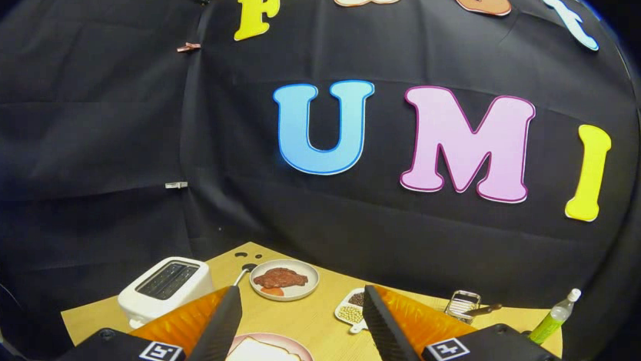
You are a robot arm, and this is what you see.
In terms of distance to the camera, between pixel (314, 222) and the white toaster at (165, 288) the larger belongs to pixel (314, 222).
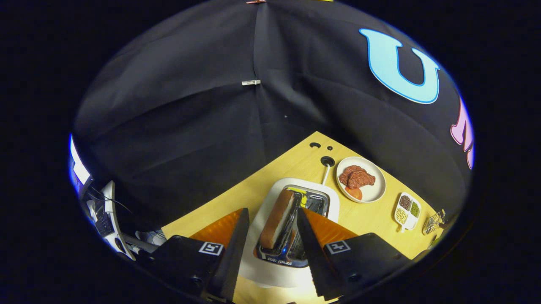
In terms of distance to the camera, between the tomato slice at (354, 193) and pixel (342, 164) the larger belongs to pixel (342, 164).
